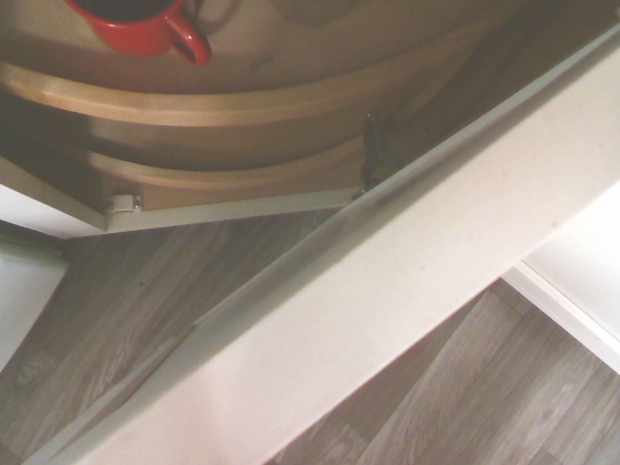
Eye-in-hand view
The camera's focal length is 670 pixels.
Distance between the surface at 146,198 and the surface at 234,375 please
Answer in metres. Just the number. 0.714
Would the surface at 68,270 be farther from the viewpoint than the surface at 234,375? yep
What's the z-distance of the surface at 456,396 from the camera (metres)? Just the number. 0.931
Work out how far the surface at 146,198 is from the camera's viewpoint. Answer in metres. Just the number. 0.799
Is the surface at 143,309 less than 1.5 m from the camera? yep
